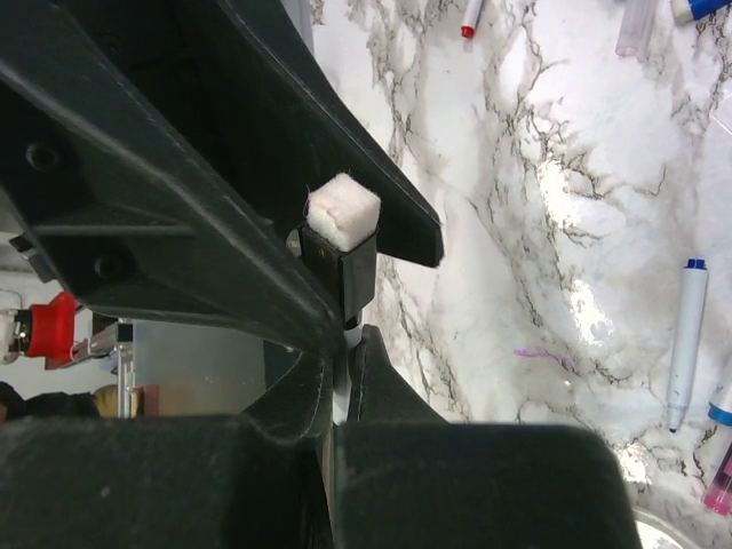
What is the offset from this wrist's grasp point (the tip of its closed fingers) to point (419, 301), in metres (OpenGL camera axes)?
(0.044, 0.001, -0.190)

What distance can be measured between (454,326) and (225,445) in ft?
0.95

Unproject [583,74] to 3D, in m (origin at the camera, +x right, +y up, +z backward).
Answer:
(0.129, 0.122, -0.268)

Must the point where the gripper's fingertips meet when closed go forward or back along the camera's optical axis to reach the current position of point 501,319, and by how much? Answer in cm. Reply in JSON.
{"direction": "forward", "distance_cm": 14.2}

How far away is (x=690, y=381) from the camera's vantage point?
21.4 cm

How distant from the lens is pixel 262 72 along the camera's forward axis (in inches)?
4.37

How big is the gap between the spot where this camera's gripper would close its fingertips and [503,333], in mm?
169

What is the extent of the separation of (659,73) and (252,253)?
0.26m

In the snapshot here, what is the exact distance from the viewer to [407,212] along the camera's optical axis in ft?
0.34

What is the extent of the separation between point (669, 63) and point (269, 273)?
0.26m

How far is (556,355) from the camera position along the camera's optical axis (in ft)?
0.87

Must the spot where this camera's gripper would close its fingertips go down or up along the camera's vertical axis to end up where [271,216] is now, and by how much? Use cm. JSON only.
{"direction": "up", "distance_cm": 3.9}

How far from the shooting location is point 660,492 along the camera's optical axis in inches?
8.74

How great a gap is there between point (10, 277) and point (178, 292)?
2403 millimetres

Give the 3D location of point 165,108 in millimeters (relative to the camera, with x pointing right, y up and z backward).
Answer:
(-58, 48, -126)

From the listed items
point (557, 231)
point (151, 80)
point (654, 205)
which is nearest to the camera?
point (151, 80)

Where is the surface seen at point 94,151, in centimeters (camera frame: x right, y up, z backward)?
(-5.9, 2.7, -9.6)

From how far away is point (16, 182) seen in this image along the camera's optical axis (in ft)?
0.33

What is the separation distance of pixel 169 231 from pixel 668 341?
239 mm

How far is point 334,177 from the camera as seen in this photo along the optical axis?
4.16 inches

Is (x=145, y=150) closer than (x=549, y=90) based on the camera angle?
Yes

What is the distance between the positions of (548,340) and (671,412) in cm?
7.2

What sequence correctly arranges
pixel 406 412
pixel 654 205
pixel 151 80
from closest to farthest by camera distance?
pixel 406 412, pixel 151 80, pixel 654 205

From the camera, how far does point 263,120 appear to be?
0.12m

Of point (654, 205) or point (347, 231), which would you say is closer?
point (347, 231)

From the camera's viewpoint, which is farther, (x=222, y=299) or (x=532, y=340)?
(x=532, y=340)

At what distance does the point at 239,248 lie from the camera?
3.23 inches
